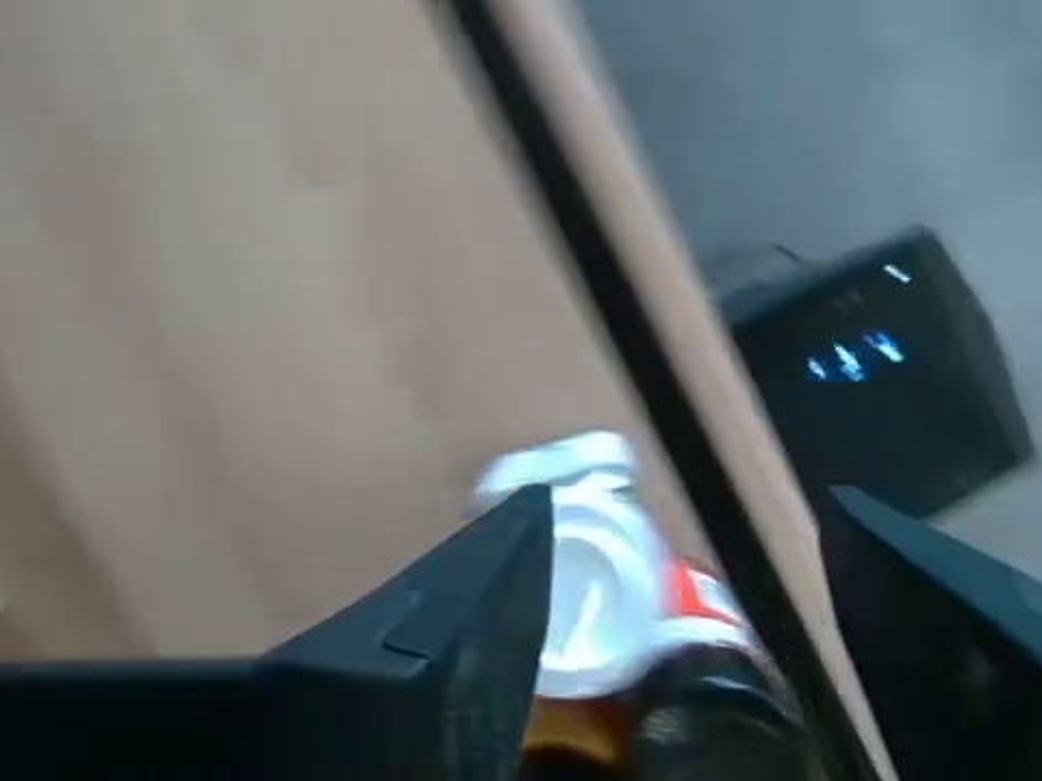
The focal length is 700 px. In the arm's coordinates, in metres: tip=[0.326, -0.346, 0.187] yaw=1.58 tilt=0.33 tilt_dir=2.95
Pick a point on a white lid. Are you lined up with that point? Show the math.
White lid: pixel (608, 545)
Where the gripper would land: (628, 431)
Error right in the picture ≈ -0.012 m
Error up in the picture ≈ -0.015 m
Picture right, in the arm's axes = (cos(yaw), sin(yaw)) = (cos(1.58), sin(1.58)) = (-0.009, 1.000)
Picture up, in the arm's axes = (-sin(yaw), cos(yaw)) = (-1.000, -0.009)
Move = error right · picture right + error up · picture up = -0.012 · (-0.009, 1.000) + (-0.015) · (-1.000, -0.009) = (0.015, -0.012) m
New position = tip + move = (0.326, -0.346) + (0.015, -0.012) = (0.341, -0.358) m
Length of the move = √(0.015² + (-0.012)²) = 0.019 m
Lined up (within 0.02 m)? 0.019 < 0.02, so yes
